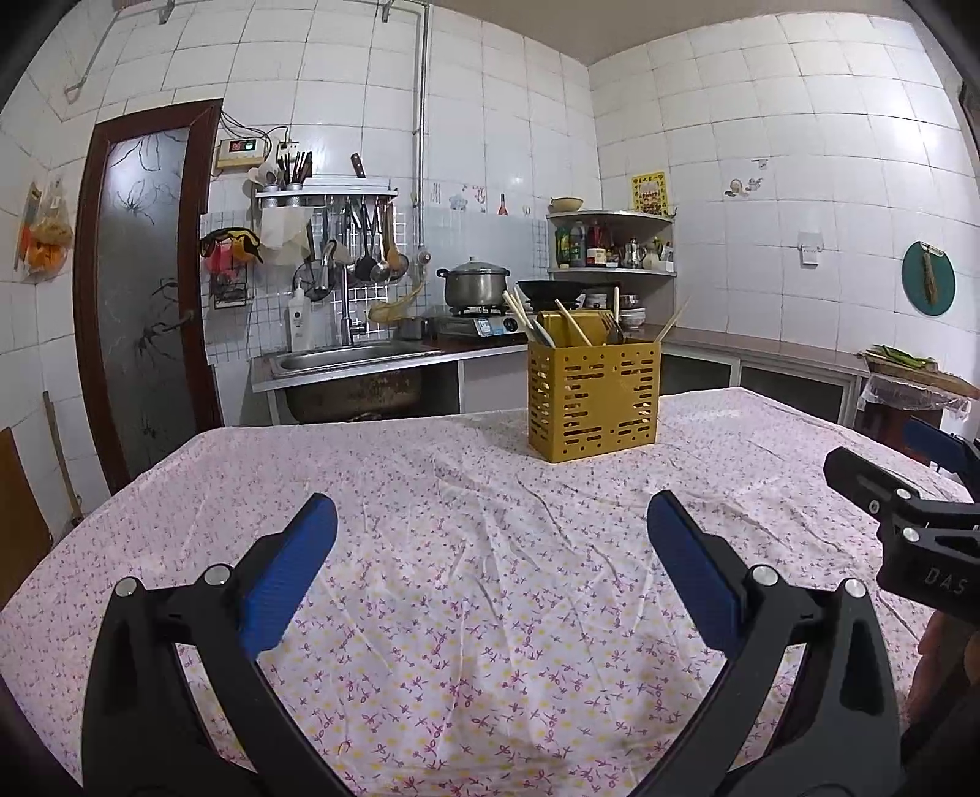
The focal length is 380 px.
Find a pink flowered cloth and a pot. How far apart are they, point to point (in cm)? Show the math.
Pink flowered cloth: pixel (491, 629), depth ≈ 19.4 cm
Pot: pixel (474, 283), depth ≈ 138.3 cm
Offset across the image ≈ 54.6 cm
Depth offset = 138.3 − 19.4 = 118.9 cm
Straight-line distance = √(offset across the image² + depth offset²) = √(54.6² + 118.9²) = 130.8 cm
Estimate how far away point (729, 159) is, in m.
1.473
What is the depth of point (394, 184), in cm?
148.2
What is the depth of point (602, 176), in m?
2.206
